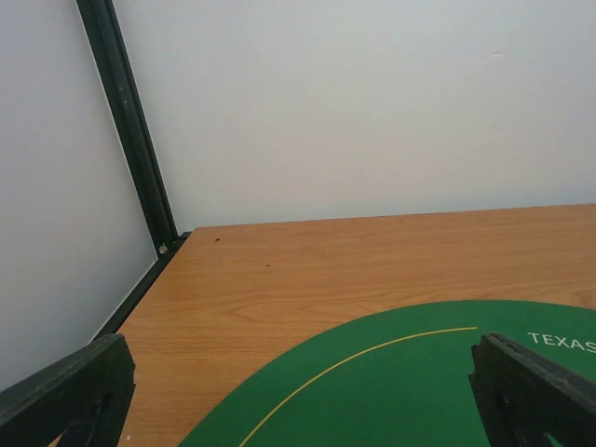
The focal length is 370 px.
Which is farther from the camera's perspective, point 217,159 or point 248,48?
point 217,159

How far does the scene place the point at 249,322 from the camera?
0.333 meters

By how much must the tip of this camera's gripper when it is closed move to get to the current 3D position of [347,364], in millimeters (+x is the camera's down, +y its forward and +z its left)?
(70, 178, -38)

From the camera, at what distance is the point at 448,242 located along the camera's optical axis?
1.389ft

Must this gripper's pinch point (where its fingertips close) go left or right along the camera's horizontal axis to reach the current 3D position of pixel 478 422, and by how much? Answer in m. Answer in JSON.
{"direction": "right", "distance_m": 0.110}

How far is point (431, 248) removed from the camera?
417 millimetres

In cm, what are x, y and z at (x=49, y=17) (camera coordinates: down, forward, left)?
(-22.1, 38.4, 26.1)

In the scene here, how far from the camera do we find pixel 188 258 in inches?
18.04

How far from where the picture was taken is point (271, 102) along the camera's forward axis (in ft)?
1.549

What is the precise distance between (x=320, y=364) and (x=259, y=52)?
367 millimetres

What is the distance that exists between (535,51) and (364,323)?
374 mm

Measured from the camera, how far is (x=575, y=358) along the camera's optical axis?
25.4cm

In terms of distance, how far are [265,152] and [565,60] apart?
0.375 m

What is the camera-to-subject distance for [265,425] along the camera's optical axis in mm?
235

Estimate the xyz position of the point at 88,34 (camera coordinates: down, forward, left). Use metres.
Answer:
(-0.231, 0.439, 0.251)

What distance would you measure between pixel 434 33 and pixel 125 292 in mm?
503

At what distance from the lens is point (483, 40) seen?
1.368 feet

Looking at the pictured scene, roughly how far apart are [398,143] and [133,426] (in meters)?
0.416

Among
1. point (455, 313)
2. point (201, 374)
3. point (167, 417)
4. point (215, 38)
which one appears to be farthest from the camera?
point (215, 38)

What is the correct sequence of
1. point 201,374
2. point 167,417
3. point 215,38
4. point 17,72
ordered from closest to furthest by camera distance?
point 167,417 → point 201,374 → point 17,72 → point 215,38

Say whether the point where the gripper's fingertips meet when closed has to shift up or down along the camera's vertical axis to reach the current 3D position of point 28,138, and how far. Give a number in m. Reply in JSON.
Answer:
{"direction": "up", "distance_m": 0.118}

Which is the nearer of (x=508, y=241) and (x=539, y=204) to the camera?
(x=508, y=241)

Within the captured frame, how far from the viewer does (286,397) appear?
0.829 ft

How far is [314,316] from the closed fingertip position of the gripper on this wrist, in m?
0.241

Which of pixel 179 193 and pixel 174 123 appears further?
pixel 179 193

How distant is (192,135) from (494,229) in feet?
1.342

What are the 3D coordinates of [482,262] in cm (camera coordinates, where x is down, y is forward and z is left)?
(3.9, 38.0, -19.7)
